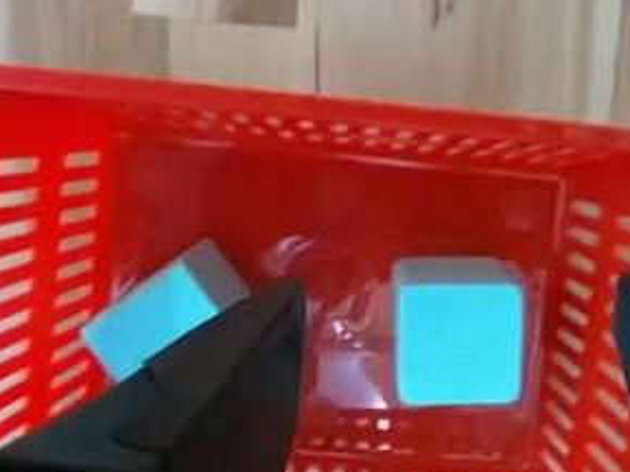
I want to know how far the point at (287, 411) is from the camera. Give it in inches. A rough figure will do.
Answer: The point at (287, 411) sits about 4 in away.
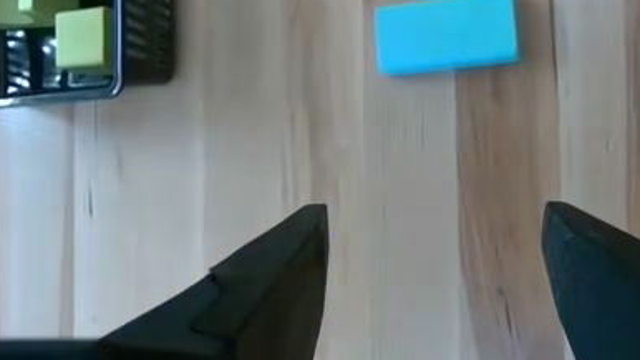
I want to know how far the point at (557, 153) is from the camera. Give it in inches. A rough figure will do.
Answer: The point at (557, 153) sits about 8 in away.
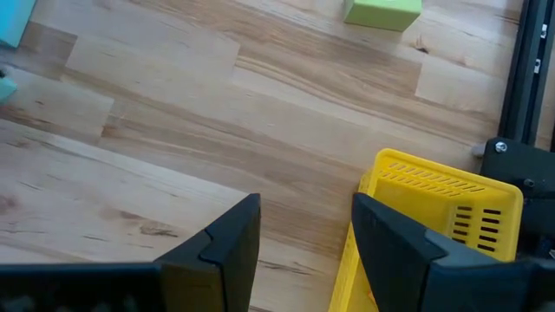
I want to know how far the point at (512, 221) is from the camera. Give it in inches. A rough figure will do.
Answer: The point at (512, 221) sits about 8 in away.
